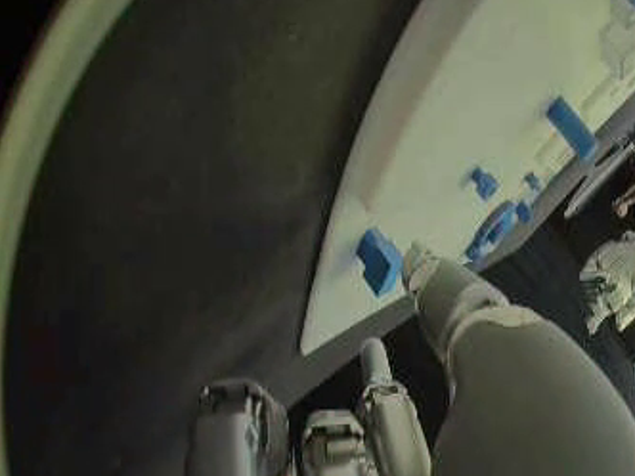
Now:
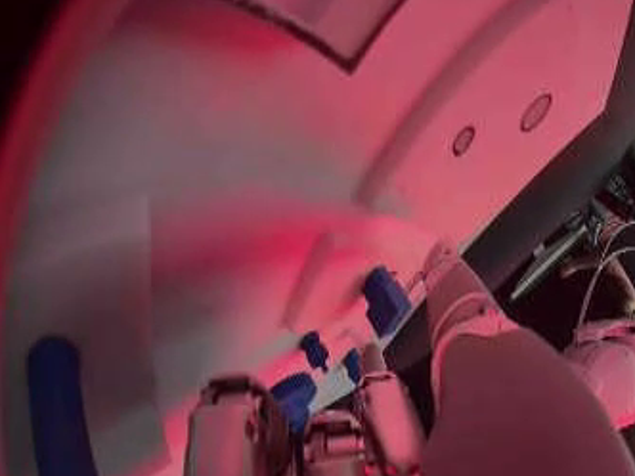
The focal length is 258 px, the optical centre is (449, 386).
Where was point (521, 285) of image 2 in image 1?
[575, 202]
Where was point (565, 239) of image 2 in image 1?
[614, 156]
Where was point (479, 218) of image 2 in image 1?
[596, 127]
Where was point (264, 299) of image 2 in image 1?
[547, 138]
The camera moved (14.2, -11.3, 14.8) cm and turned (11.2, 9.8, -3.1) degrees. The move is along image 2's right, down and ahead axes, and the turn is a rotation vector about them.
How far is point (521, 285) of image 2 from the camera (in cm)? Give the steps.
Same point in image 1: (575, 202)
Lens distortion: too large to triangulate
Estimated depth ≈ 156.6 cm
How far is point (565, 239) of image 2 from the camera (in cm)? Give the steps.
Same point in image 1: (614, 156)
Lens distortion: too large to triangulate
Estimated depth ≈ 133.4 cm
